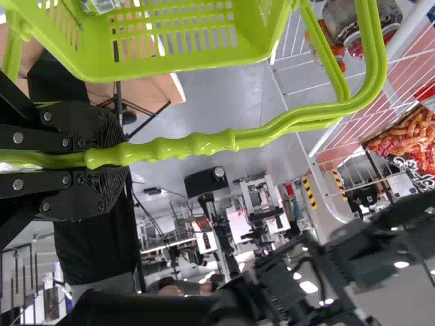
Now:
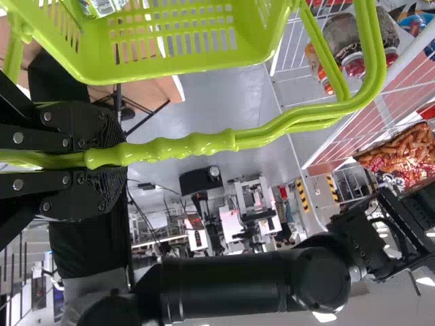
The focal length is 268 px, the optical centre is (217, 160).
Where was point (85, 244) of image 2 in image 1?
[92, 249]
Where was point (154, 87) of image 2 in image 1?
[154, 89]
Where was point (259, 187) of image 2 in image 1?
[265, 185]
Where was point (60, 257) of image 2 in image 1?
[66, 263]
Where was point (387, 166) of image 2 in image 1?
[397, 149]
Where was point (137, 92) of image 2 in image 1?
[138, 95]
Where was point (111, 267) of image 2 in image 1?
[120, 271]
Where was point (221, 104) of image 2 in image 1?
[222, 103]
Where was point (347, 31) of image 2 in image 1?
[347, 10]
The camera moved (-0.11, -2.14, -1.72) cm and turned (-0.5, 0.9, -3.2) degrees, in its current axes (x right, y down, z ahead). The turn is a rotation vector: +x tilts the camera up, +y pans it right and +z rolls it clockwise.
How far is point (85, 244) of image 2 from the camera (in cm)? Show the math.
Match in image 1: (92, 249)
Lens distortion: small
Corrected for the turn = (92, 249) rotated by (0.5, -0.9, 3.2) degrees = (82, 240)
Disparity in y = 240 − 244 = -4 px, too small to triangulate
Depth by eye ≈ 109.9 cm
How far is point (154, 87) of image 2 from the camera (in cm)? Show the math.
Match in image 1: (154, 89)
Lens distortion: small
Corrected for the turn = (154, 89) rotated by (0.5, -0.9, 3.2) degrees = (154, 83)
Disparity in y = 83 − 87 = -4 px, too small to triangulate
Depth by eye ≈ 147.1 cm
